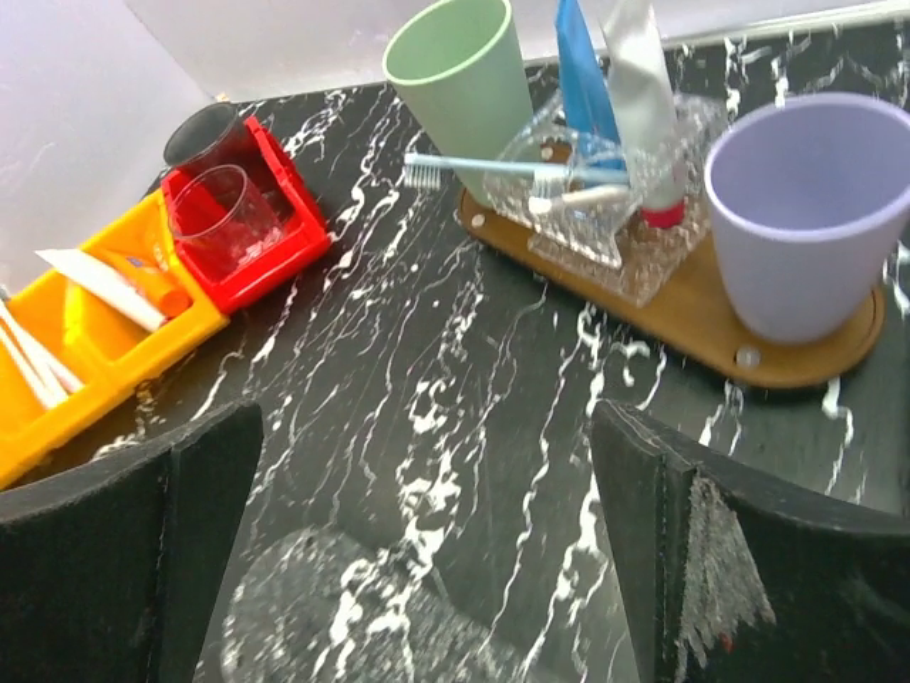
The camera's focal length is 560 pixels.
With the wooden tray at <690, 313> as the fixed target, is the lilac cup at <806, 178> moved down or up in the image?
down
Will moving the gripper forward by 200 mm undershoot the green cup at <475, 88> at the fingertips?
yes
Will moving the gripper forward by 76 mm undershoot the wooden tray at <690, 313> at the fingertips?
yes
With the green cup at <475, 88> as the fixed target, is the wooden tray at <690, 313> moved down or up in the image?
up
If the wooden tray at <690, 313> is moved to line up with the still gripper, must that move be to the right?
no
